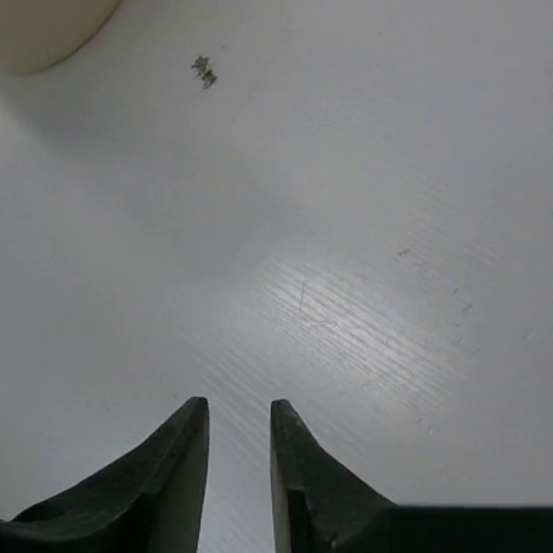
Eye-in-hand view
Input: If the gripper moves 200mm in the direction it points, is it still short of the bottle, or not?
Output: Yes.
Input: Could you tell me how far to the left or right the bottle is from the fingers? Roughly is fine.
Output: Left: 185mm.
